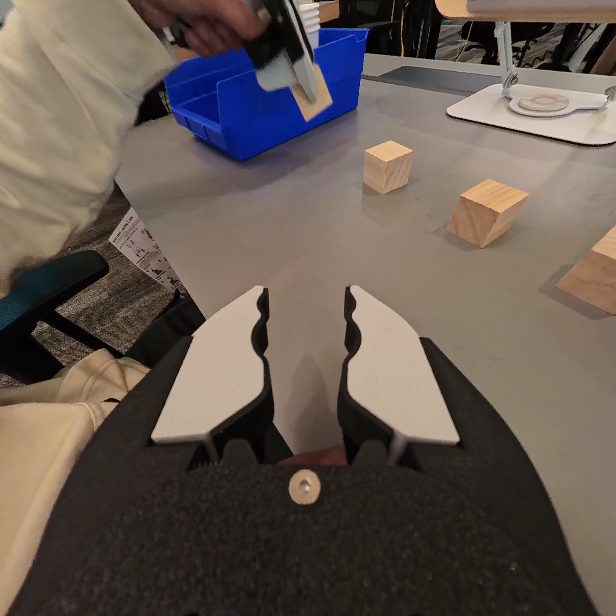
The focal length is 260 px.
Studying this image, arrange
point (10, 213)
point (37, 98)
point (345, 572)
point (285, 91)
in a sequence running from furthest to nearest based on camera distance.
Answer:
1. point (285, 91)
2. point (10, 213)
3. point (37, 98)
4. point (345, 572)

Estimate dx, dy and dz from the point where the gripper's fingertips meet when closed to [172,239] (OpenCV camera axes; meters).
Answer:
(-0.163, -0.073, 0.168)

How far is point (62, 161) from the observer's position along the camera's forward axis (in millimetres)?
266

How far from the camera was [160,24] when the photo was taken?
0.245m

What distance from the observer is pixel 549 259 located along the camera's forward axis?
22.4 cm

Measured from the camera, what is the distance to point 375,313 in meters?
0.105

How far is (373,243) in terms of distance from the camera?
26.4 centimetres

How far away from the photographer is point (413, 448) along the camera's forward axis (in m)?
0.060

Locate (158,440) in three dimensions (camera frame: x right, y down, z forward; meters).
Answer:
(-0.035, 0.031, 0.061)

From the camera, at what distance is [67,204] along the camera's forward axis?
289 millimetres

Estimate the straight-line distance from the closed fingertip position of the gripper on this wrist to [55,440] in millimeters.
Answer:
221

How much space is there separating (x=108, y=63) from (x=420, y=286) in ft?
1.149

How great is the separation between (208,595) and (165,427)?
0.035 meters

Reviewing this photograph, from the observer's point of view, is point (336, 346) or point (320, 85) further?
point (320, 85)

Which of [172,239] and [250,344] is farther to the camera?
[172,239]

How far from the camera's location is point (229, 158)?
0.430m

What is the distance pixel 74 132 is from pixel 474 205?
39.3cm

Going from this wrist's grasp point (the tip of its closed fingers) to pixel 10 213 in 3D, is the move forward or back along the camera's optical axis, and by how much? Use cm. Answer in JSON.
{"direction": "forward", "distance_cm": 12.1}

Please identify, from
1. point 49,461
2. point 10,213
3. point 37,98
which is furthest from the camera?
point 10,213

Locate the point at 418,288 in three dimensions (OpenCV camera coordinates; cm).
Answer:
(9.6, -1.7, 22.3)

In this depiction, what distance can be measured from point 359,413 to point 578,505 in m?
0.154

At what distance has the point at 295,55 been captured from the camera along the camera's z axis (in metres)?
0.258

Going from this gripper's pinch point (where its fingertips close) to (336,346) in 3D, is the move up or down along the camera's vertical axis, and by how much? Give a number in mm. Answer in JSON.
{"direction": "down", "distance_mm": 39}

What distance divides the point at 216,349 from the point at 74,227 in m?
0.345

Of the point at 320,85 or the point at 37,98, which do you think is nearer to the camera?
the point at 37,98

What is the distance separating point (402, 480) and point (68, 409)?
266mm

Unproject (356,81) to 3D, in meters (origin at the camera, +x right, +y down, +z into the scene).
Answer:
(0.086, -0.398, 0.454)
